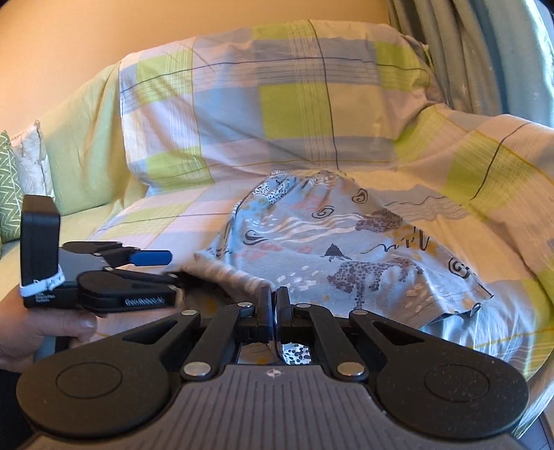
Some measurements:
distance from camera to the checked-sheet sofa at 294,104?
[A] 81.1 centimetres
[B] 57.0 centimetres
B
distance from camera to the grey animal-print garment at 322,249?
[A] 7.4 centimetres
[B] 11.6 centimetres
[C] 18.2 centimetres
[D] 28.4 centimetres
D
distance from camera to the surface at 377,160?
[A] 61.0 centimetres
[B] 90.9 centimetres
A
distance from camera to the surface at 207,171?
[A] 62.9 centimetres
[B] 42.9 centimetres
A
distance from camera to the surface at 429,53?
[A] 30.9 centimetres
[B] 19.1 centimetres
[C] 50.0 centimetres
C
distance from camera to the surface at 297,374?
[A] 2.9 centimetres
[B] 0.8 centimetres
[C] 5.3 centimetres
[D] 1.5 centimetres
C
